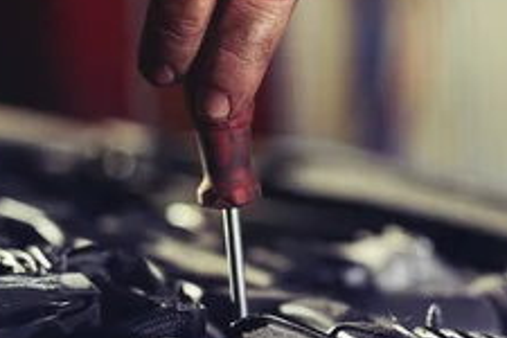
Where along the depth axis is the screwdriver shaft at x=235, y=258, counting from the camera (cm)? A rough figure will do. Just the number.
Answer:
101
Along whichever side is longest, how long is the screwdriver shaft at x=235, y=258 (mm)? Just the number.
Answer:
47
